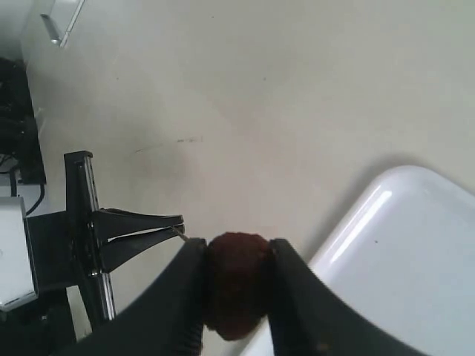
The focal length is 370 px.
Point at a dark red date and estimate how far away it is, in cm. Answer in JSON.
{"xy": [237, 286], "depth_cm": 10.0}
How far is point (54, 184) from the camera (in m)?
0.80
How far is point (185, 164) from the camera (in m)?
0.46
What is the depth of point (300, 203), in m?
0.32
